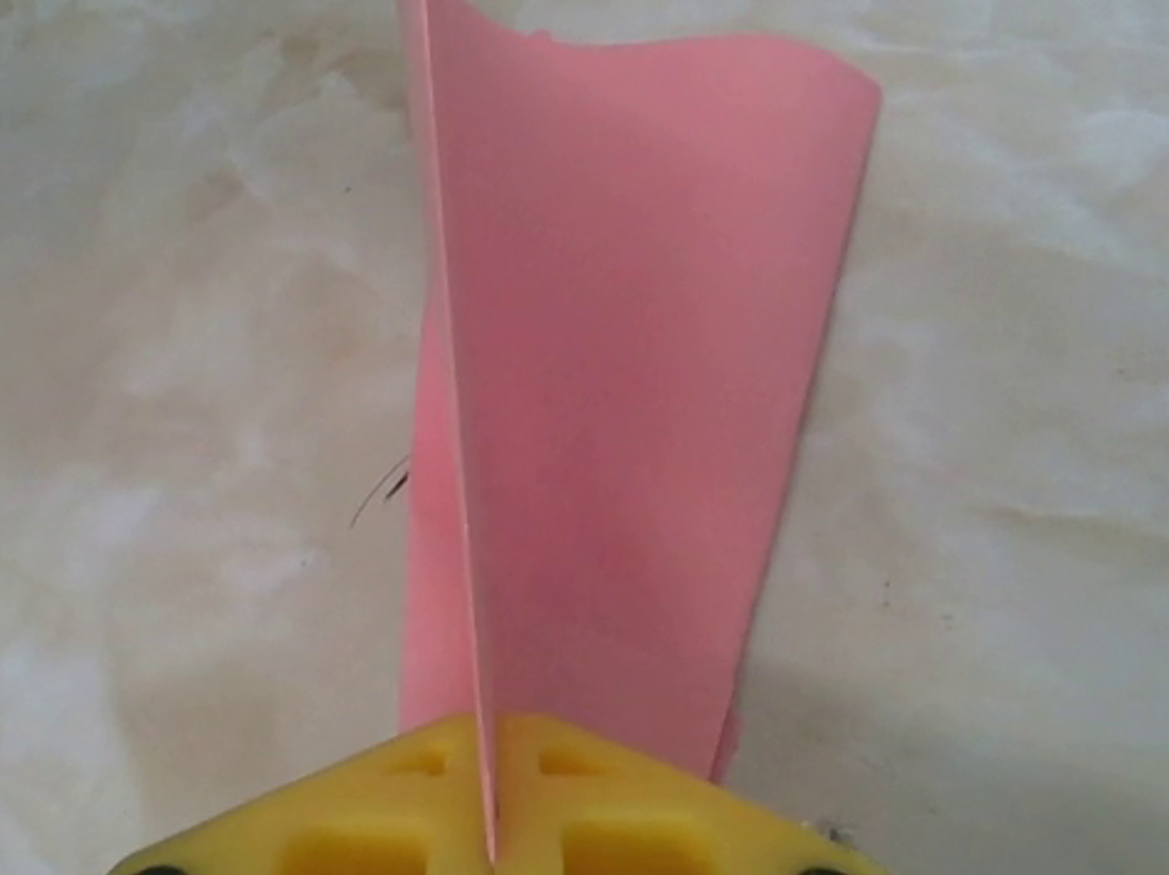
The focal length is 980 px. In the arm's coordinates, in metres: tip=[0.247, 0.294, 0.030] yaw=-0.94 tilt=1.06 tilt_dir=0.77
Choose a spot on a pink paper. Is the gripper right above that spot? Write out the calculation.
Pink paper: at (638, 201)
Spot straight below the gripper: (547, 809)
Offset right in the picture ≈ 0.019 m
Offset up in the picture ≈ 0.085 m
Picture right, in the arm's axes = (cos(yaw), sin(yaw)) = (cos(-0.94), sin(-0.94)) = (0.590, -0.808)
Picture up, in the arm's axes = (-sin(yaw), cos(yaw)) = (0.808, 0.590)
Move = offset right × picture right + offset up × picture up = 0.019 × (0.590, -0.808) + 0.085 × (0.808, 0.590) = (0.080, 0.035) m
New position = tip + move = (0.247, 0.294) + (0.080, 0.035) = (0.327, 0.329) m
Length of the move = √(0.080² + 0.035²) = 0.087 m
Lined up (within 0.02 m)? 0.087 ≥ 0.02, so no
